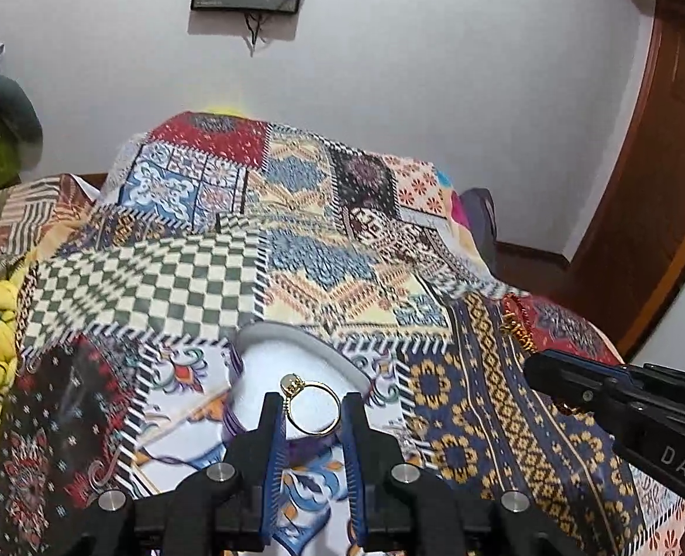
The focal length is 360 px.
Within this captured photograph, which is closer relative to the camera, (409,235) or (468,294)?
(468,294)

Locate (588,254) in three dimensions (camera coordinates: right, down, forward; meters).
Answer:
(1.512, -0.186, 1.829)

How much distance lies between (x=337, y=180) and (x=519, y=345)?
0.50m

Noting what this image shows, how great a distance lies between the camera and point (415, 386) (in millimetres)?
282

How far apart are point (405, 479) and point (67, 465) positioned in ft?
0.74

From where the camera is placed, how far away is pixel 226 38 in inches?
44.05

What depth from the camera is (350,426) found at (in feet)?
0.32

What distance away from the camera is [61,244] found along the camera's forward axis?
0.42 meters

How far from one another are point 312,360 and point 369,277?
12.8cm

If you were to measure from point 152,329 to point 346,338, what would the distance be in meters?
0.16

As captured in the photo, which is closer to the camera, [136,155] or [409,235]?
[136,155]

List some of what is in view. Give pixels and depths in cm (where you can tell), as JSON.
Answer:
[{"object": "patchwork bedspread", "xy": [174, 288], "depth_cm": 28.3}, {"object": "gold ring", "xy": [311, 414]}, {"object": "purple heart-shaped tin", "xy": [296, 367]}]

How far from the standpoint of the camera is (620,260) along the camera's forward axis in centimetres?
157.2

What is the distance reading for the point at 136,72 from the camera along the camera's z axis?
1.10m

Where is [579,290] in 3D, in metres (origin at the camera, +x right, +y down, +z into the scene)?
(1.457, 0.036, 1.861)

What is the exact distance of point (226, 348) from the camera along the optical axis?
0.27m

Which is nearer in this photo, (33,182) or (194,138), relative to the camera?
(194,138)

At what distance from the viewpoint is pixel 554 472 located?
0.717ft
